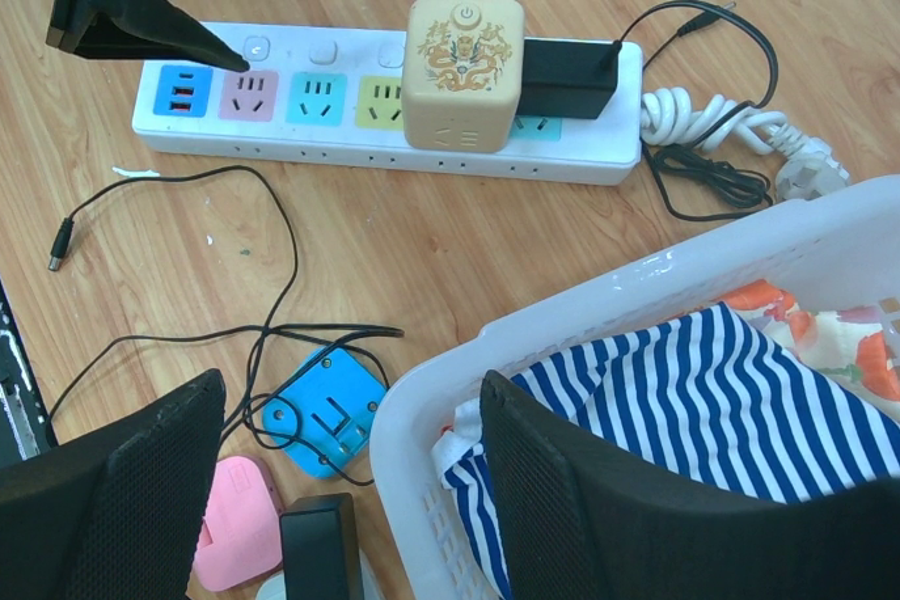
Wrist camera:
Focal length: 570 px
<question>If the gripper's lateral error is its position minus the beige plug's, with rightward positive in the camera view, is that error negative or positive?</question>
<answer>Negative.</answer>
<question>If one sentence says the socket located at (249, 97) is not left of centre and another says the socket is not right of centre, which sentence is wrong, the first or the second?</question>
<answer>The first.</answer>
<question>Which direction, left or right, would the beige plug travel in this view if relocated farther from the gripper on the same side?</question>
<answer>Right.</answer>
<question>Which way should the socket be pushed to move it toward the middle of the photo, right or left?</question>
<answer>Right.</answer>
